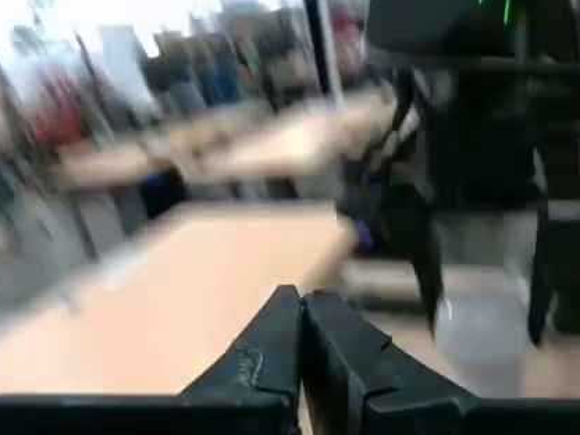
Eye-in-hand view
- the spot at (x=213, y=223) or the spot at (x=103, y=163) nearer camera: the spot at (x=213, y=223)
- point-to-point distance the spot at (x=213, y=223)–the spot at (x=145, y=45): 3.05m
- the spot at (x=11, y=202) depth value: 3.75m
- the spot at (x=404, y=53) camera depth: 0.24m
